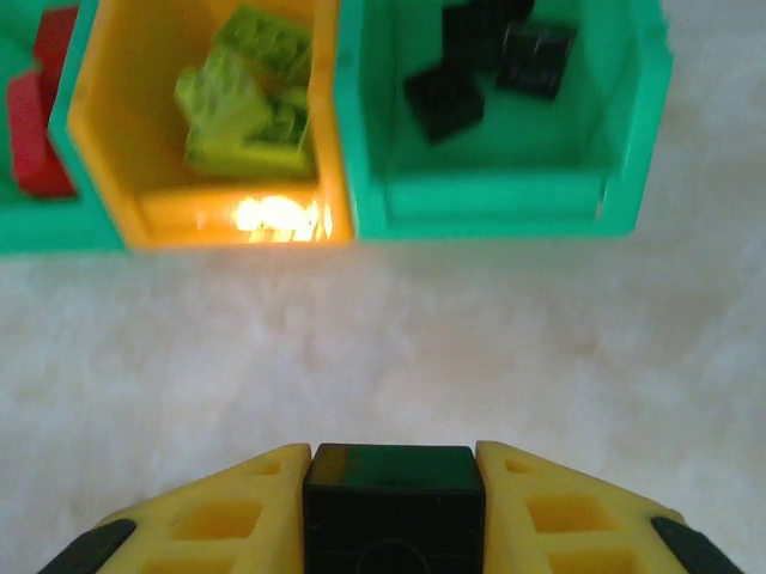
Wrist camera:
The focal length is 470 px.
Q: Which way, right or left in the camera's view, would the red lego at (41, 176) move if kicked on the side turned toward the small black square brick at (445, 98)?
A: Left.
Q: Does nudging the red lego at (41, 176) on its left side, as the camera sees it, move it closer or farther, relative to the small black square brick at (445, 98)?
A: Closer.
